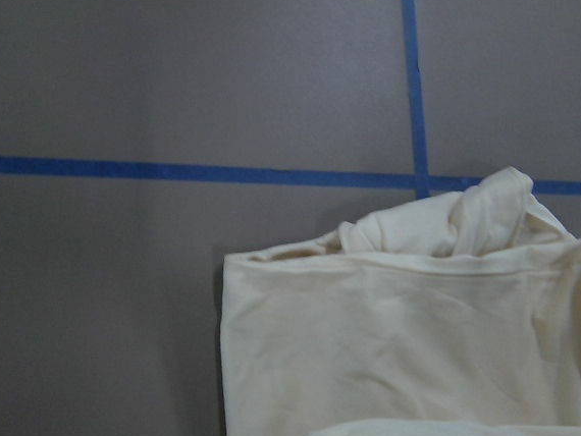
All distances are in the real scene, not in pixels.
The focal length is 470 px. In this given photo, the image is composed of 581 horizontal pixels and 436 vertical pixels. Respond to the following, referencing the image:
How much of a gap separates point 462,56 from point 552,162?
0.327 ft

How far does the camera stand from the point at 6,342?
0.253 metres

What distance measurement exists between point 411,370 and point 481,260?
0.081 meters

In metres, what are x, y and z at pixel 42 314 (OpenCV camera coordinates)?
(-0.137, 0.053, 0.258)

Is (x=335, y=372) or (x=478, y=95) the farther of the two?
(x=478, y=95)

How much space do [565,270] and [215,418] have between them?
23.7 cm

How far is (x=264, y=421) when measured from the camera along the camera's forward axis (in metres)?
0.263

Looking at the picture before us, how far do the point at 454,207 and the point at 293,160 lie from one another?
10.8 centimetres

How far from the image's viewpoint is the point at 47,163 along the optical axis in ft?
0.890

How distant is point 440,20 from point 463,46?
0.024m

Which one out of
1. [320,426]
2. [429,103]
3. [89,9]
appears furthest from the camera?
[429,103]

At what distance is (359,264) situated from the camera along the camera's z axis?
0.280 metres

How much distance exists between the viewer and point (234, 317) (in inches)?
10.57

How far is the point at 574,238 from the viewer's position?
317 mm

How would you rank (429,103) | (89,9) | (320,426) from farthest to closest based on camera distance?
(429,103) → (89,9) → (320,426)

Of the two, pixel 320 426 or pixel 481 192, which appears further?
pixel 481 192

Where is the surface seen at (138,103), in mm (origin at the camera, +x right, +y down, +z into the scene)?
(-93, -70, 287)

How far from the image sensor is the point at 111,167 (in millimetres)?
278

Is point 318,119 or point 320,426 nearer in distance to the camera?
point 320,426

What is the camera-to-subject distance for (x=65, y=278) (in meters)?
0.264

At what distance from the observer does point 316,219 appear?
0.299 metres

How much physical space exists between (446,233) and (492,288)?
0.144ft

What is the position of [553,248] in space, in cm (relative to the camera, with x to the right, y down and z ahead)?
(16.9, 1.9, 30.8)
